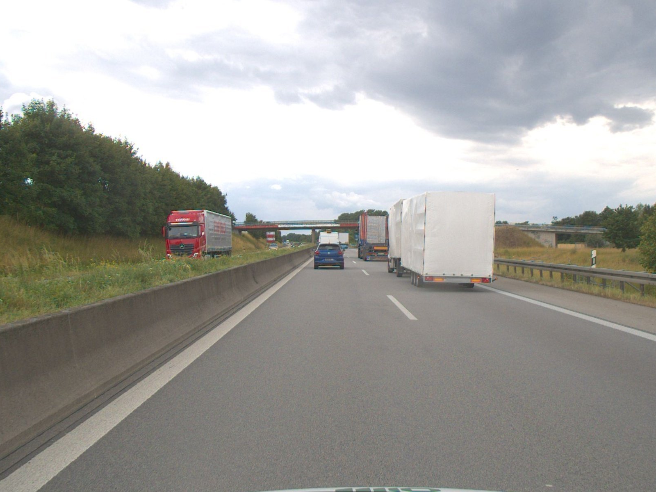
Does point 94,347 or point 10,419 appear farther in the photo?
point 94,347

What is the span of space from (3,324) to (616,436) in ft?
16.8

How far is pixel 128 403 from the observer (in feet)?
20.7

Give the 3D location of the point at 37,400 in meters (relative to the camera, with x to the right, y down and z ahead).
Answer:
(-2.38, 1.21, 5.53)

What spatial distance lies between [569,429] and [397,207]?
24.7 meters

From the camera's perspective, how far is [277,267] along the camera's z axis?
28.8 metres

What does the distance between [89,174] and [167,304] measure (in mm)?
52704

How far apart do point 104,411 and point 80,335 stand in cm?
100

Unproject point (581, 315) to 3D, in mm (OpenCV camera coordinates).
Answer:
(5314, 1384, 13714)

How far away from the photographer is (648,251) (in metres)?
38.0

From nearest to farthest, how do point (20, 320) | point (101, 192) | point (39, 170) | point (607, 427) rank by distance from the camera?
point (607, 427)
point (20, 320)
point (39, 170)
point (101, 192)

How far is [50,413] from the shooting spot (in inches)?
217

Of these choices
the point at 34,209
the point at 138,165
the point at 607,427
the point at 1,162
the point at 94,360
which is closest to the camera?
the point at 607,427

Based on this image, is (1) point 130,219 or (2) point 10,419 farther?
(1) point 130,219

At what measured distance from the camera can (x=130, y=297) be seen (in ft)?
27.6

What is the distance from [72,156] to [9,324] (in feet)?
176

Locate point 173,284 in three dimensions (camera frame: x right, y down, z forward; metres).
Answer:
(-2.52, 0.59, 10.89)

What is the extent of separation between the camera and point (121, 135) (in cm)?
7662

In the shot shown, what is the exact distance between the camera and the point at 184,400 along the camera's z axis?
6.43 metres

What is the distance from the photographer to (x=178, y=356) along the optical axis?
8763 millimetres

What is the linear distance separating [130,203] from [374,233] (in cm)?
2598

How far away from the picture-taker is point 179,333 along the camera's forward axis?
10.0 metres

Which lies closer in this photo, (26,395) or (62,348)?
(26,395)
